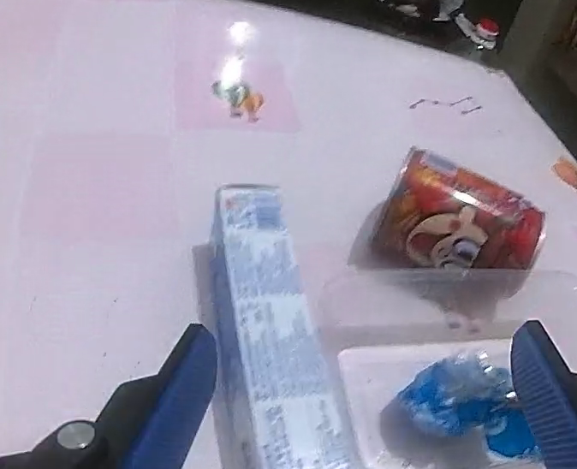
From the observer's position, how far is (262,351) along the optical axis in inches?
8.28

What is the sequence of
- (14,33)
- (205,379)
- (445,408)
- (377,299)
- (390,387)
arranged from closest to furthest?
(205,379) < (445,408) < (390,387) < (377,299) < (14,33)

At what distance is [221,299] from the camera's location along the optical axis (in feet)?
0.811

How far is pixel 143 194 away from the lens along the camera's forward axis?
1.029 feet

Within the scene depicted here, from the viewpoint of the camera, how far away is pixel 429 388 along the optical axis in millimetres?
220

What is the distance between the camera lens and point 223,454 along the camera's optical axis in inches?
8.65

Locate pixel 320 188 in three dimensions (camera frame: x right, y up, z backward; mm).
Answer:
(21, 30, -348)

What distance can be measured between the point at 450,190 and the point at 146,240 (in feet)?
0.564

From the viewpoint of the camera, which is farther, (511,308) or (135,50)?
(135,50)

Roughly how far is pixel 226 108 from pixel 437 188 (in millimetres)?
184

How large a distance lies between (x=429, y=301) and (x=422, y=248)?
3.7 cm

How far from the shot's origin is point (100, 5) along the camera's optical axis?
18.13 inches

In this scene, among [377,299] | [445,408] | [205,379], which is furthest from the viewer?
[377,299]

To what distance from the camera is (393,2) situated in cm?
116.2

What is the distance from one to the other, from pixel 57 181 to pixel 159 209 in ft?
0.229

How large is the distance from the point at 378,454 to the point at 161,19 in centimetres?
41.8

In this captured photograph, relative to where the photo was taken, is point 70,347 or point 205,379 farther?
point 70,347

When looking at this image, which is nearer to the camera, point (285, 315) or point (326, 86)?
point (285, 315)

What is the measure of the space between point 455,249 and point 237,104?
0.205 metres

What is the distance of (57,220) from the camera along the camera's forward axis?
0.939 ft

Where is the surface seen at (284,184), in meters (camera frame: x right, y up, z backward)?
(-0.003, 0.033, -0.344)

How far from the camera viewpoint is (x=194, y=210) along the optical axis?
0.314 metres

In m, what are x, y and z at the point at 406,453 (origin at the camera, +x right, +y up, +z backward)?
(0.054, -0.107, -0.234)
